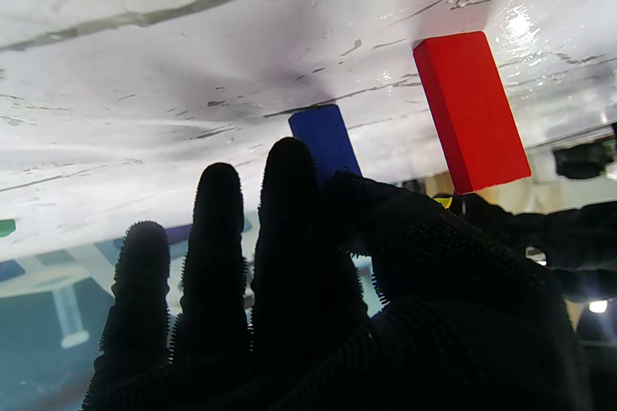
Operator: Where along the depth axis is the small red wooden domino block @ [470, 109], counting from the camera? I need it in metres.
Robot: around 0.085 metres
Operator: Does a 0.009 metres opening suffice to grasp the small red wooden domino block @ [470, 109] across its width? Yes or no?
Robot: no
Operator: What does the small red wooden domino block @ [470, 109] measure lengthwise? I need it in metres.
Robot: around 0.044 metres
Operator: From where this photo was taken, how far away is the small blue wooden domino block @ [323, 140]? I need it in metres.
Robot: around 0.112 metres
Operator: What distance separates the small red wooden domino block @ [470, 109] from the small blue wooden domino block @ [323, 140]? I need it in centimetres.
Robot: around 4.7 centimetres
